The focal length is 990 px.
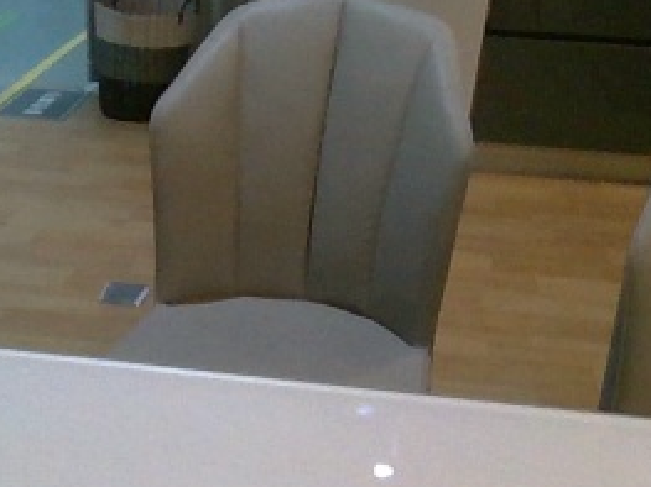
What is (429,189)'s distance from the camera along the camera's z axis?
1453 millimetres

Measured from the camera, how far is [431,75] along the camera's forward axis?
1468mm

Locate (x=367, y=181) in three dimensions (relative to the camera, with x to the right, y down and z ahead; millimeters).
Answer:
(61, -90, 1546)

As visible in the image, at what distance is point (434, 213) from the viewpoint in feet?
4.76

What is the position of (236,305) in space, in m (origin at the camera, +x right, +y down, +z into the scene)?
(-0.146, 0.102, 1.612)

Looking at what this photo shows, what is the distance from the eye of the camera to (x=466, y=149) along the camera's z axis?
142.4 centimetres

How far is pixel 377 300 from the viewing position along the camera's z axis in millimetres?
1581

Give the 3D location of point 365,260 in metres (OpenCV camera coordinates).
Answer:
(0.060, 0.030, 1.584)

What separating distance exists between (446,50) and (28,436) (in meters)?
0.95

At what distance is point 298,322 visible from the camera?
157.0 cm

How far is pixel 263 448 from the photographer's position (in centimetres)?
73.6

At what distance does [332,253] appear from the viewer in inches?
63.31

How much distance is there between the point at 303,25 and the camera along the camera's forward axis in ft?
5.09
